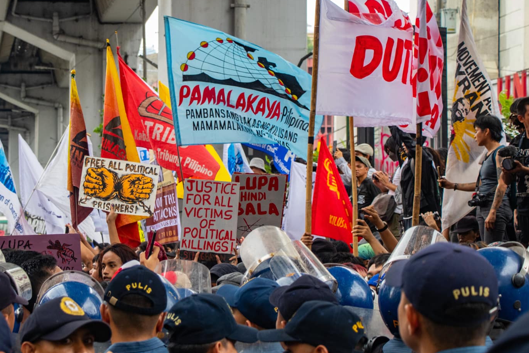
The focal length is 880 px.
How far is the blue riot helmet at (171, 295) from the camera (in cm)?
487.5
